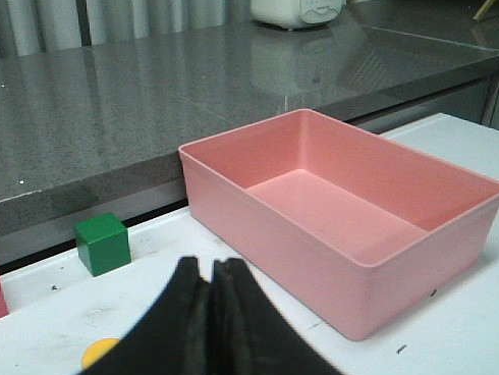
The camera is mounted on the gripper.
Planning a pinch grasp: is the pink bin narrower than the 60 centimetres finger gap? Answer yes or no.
Yes.
